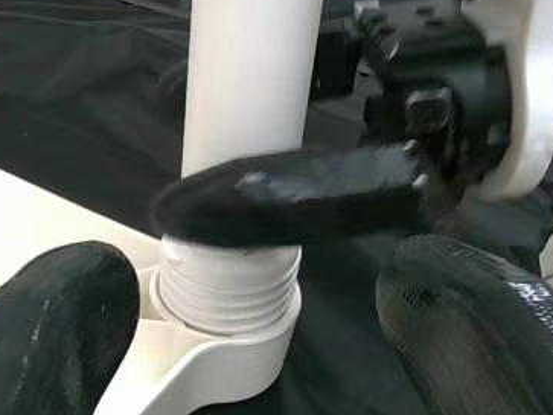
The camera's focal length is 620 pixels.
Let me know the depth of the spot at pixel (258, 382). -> ~23.8cm
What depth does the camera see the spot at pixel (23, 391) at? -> ~5.9cm
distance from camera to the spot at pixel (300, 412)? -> ~24.5cm
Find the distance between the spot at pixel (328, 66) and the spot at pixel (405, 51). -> ~3.7cm
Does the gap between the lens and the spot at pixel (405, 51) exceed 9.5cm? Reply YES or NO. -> YES
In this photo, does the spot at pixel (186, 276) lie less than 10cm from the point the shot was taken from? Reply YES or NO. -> NO
